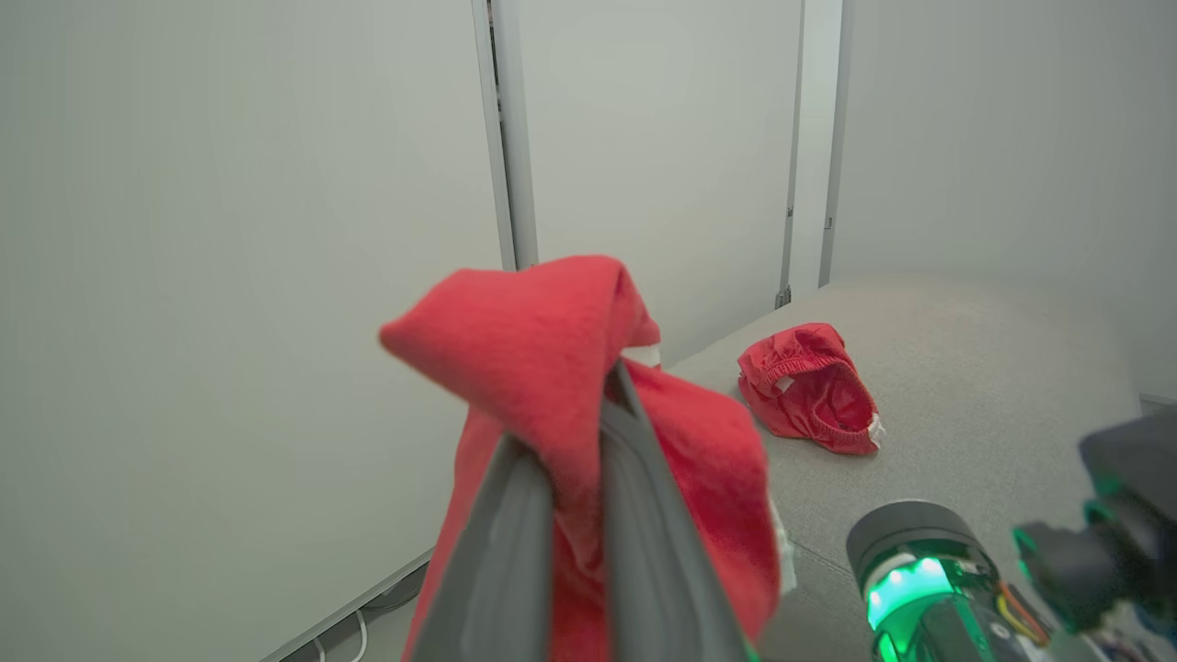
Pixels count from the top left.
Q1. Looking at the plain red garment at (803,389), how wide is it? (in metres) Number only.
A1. 0.107

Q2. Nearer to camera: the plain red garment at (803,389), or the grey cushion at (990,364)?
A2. plain red garment

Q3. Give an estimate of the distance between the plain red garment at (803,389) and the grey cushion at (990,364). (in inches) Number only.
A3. 13.7

